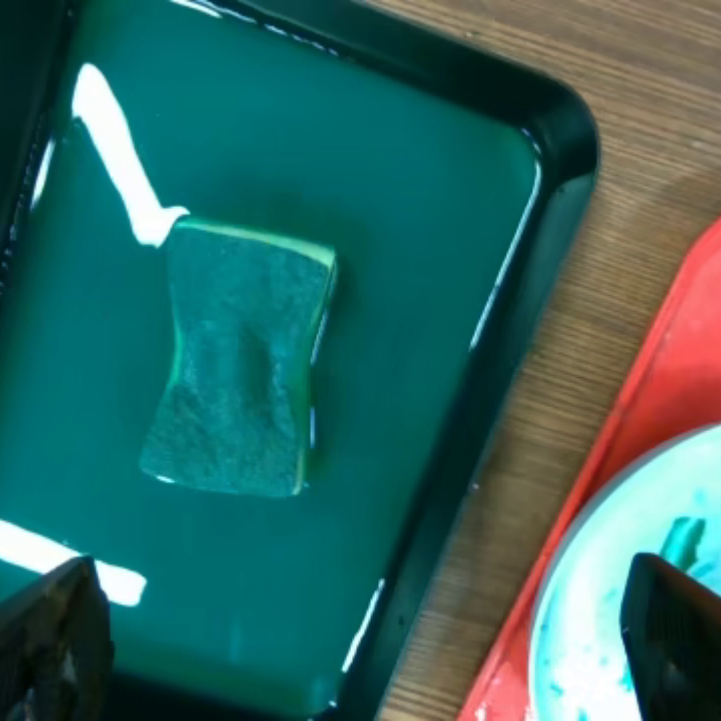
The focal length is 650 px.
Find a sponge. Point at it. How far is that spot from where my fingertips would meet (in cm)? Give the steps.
Where the fingertips would meet: at (361, 592), depth ~ 9.5 cm
Sponge: at (243, 359), depth ~ 22.1 cm
Ahead = object depth - fingertip depth = 22.1 - 9.5 = 12.6 cm
Right of the fingertips ~ -4.1 cm
Down from the fingertips ~ -3.5 cm
Distance = sqrt(ahead**2 + right**2 + down**2) = sqrt(12.6**2 + (-4.1)**2 + (-3.5)**2) = 13.7 cm
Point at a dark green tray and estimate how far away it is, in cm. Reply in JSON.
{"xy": [407, 239], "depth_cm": 23.9}
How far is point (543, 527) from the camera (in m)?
0.266
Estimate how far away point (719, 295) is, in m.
0.249
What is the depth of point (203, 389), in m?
0.222
